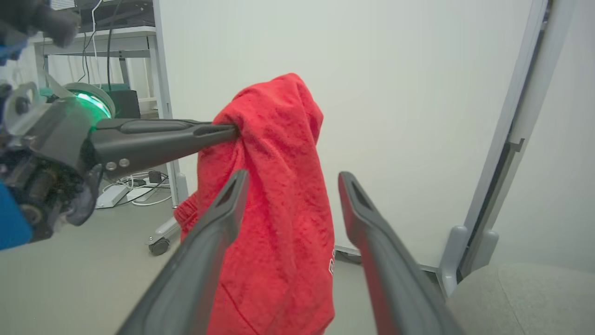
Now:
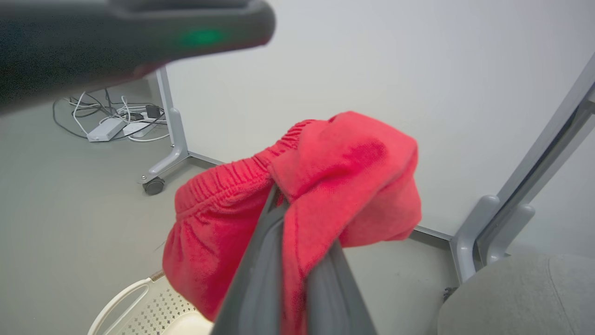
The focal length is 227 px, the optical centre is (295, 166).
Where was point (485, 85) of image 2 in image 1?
[431, 139]
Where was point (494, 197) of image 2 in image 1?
[462, 227]
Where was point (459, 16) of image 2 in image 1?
[401, 94]
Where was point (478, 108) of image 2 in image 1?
[430, 156]
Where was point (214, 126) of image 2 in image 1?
hidden
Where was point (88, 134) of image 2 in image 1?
[95, 201]
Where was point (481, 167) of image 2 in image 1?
[444, 202]
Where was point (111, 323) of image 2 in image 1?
out of view
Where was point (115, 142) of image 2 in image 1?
[119, 207]
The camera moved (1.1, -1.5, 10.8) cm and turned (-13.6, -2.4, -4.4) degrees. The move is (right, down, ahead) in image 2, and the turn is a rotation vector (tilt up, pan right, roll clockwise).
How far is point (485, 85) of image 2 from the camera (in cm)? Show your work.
Match in image 1: (431, 139)
Lens distortion: too large to triangulate
Estimated depth: about 42.6 cm
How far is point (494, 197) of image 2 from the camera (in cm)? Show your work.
Match in image 1: (462, 227)
Lens distortion: too large to triangulate
Estimated depth: about 52.3 cm
